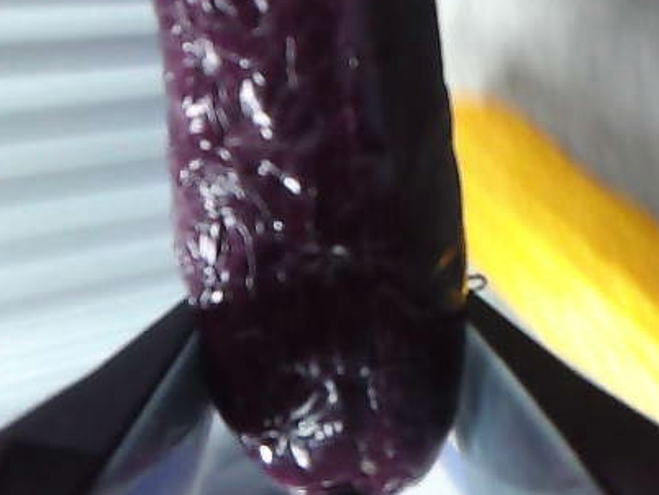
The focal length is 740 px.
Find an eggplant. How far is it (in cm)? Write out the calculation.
Pixel: (300, 130)
Endpoints: (169, 141), (450, 115)
Apparent size = sqrt((450 - 169)^2 + (141 - 115)^2) = 282 px
True size: about 3.8 cm
Depth = focal length * true size / apparent size = 740 * 3.8 / 282 = 10.0 cm
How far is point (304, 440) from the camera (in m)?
0.102
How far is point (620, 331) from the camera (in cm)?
19.8
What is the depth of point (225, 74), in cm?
9.3
